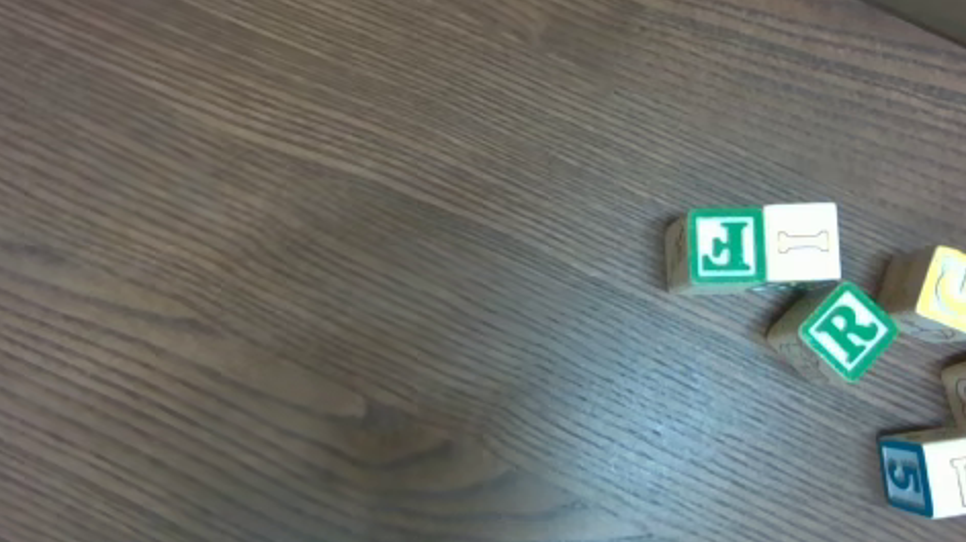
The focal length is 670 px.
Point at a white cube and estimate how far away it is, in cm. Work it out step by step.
Position in the image: (944, 465)
Endpoints: (939, 431), (949, 516)
Size in the image = √((949 − 939)² + (516 − 431)²) = 86 px
Actual size ≈ 3.3 cm
Distance = focal length × actual size / size in the image = 670 × 3.3 / 86 = 25.7 cm
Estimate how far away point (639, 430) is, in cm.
28.3
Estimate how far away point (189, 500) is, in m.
0.281
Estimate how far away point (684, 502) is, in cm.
28.2
